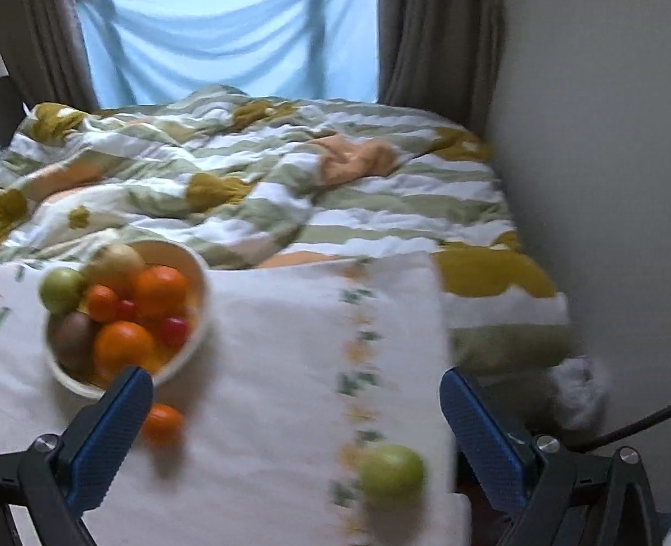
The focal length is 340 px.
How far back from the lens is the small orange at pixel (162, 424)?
22.9 cm
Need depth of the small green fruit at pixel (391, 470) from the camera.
20.9 cm
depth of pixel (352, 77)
131.3 cm
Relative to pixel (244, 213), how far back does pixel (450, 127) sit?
42.3 cm
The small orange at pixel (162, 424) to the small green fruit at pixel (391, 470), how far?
17.8 cm
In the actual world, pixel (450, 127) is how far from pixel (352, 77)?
53.6 cm
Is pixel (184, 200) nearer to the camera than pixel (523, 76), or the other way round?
Pixel (184, 200)
